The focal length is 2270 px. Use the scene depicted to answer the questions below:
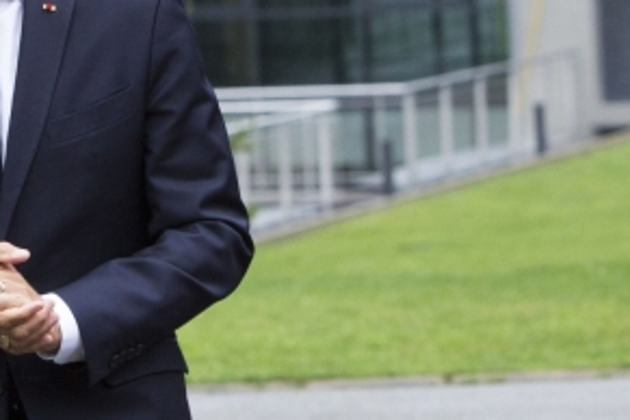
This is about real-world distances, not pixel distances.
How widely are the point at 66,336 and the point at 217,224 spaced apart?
1.13ft

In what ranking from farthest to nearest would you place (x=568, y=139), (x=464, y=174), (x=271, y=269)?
1. (x=568, y=139)
2. (x=464, y=174)
3. (x=271, y=269)

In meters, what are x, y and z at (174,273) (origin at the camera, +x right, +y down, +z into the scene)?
(-0.23, 0.10, 3.74)

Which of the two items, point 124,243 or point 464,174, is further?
point 464,174

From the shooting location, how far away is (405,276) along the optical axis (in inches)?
573

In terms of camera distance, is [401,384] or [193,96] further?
[401,384]

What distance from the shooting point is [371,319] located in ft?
40.0

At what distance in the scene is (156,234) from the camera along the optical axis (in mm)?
3848

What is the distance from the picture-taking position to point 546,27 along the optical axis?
32.7 m

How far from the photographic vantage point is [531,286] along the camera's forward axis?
44.2ft

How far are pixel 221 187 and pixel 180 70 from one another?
0.69 ft

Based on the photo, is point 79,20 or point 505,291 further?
point 505,291

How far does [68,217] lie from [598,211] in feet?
51.9

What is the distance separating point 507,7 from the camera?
33.8 m

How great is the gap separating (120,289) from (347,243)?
46.8 ft

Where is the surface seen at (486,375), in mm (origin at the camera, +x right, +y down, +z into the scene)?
(761, 737, 10117)

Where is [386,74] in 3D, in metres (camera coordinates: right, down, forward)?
(1.11, -2.11, 35.28)

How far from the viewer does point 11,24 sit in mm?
3863

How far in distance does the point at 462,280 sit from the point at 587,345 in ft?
10.3

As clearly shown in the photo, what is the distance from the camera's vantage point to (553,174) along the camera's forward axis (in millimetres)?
23195

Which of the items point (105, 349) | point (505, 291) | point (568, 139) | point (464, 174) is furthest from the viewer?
point (568, 139)

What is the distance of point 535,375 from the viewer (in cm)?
1004

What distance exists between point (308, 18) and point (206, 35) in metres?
1.64
